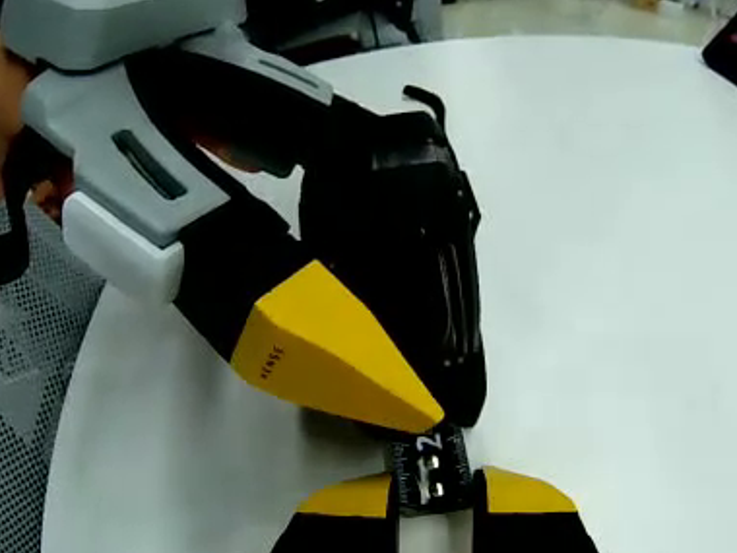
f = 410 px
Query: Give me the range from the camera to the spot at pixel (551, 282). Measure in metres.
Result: Somewhere near 0.172 metres.
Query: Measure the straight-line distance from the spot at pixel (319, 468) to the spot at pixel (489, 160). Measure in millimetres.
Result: Looks like 198 millimetres.
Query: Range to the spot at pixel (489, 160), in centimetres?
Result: It's roughly 24.0 centimetres from the lens.
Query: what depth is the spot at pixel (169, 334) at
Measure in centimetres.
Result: Approximately 20.6 centimetres.
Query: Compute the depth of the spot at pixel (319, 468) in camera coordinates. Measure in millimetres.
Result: Somewhere near 145 millimetres.
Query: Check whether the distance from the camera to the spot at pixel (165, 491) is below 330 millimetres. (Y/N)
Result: Y
